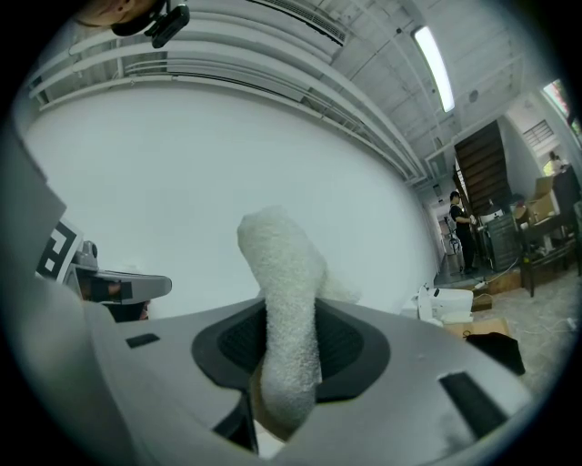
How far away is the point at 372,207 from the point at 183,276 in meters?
1.467

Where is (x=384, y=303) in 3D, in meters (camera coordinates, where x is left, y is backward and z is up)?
(-0.730, -0.865, -0.586)

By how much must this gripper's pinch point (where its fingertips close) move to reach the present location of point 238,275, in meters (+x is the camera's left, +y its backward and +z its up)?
(0.199, -0.404, -0.134)

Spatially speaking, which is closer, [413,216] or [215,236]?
[215,236]

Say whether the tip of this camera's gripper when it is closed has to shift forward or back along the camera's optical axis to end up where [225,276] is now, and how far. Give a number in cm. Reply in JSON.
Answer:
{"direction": "forward", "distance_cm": 37.9}

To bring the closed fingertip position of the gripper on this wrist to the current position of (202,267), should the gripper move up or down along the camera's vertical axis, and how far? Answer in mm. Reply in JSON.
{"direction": "down", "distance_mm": 93}

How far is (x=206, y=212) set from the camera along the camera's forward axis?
527 mm

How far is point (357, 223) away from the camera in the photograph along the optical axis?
3.261 ft

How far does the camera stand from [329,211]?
88.0 centimetres

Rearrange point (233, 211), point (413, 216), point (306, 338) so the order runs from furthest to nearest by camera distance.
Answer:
point (413, 216) > point (233, 211) > point (306, 338)

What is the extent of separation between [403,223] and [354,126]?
143.9 cm

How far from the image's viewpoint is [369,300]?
798mm

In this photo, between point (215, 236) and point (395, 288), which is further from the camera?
point (395, 288)

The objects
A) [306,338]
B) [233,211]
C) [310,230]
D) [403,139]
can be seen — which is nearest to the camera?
[306,338]

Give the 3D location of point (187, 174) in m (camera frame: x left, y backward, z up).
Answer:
(0.481, -0.528, 0.254)

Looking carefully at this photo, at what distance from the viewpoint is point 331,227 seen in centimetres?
83.9

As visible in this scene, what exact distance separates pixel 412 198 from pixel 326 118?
255.6 centimetres

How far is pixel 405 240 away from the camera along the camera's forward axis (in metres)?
1.398

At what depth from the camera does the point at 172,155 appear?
50.8 centimetres

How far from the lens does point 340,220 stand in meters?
0.905

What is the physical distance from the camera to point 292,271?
102 mm

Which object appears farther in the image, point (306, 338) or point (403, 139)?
point (403, 139)

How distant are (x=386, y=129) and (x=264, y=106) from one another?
158.0 cm

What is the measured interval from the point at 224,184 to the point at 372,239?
1.121 m

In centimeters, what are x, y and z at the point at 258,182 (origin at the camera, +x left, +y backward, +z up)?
(16.9, -69.9, 24.5)

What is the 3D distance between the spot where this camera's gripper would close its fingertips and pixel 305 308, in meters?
0.023

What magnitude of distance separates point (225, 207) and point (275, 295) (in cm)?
57.3
